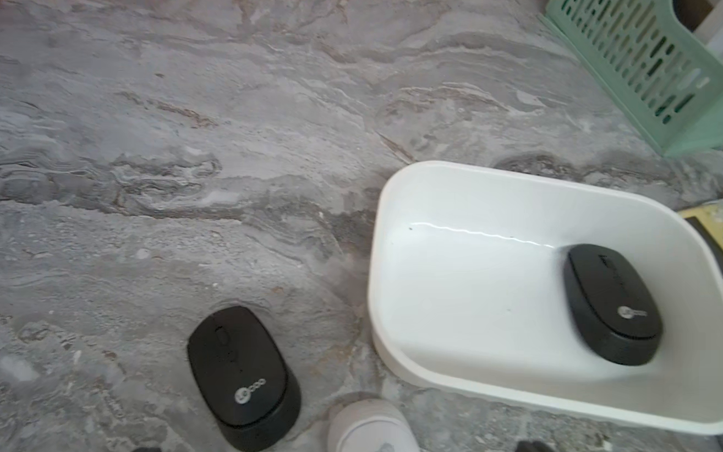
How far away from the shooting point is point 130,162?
34.5 centimetres

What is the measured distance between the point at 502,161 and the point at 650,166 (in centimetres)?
15.7

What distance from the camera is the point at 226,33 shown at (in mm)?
461

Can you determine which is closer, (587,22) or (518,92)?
(518,92)

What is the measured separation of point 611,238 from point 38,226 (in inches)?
19.14

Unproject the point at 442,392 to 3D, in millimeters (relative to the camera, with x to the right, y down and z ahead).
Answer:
(57, 114, 267)

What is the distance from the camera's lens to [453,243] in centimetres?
33.2

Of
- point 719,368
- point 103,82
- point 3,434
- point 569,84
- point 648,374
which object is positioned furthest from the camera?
point 569,84

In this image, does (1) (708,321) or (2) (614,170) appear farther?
(2) (614,170)

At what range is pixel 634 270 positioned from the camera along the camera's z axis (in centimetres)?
31.0

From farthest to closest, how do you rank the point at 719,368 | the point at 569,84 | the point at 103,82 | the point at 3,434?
the point at 569,84 > the point at 103,82 > the point at 719,368 > the point at 3,434

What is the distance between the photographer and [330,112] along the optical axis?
405 millimetres

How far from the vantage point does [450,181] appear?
0.314m

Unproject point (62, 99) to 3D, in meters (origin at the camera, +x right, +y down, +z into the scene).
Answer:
(-0.317, -0.125, 0.379)

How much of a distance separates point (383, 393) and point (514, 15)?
509 millimetres

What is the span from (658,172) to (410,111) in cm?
26.0

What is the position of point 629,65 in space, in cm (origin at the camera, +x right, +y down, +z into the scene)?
(29.5, -16.5, 44.0)

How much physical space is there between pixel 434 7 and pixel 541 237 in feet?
1.149

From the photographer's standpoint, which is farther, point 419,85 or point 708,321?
point 419,85

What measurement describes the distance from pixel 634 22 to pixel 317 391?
1.588 ft

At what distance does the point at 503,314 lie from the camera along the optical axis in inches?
11.88

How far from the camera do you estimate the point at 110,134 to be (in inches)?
14.21

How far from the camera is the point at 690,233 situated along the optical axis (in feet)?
0.938
